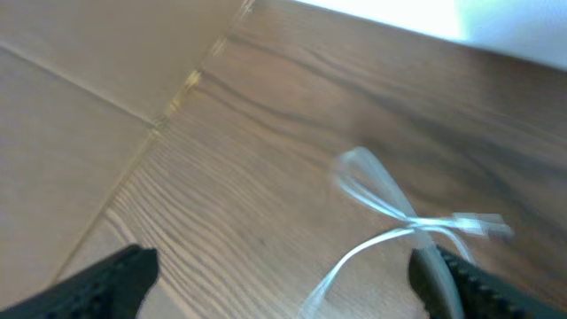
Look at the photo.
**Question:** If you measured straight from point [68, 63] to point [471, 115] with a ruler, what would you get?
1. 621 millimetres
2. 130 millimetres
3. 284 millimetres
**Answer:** 1. 621 millimetres

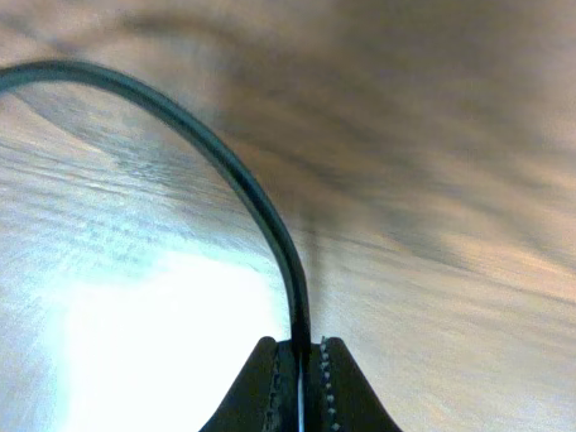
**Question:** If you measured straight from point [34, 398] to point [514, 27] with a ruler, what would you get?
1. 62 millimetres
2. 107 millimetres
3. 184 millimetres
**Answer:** 3. 184 millimetres

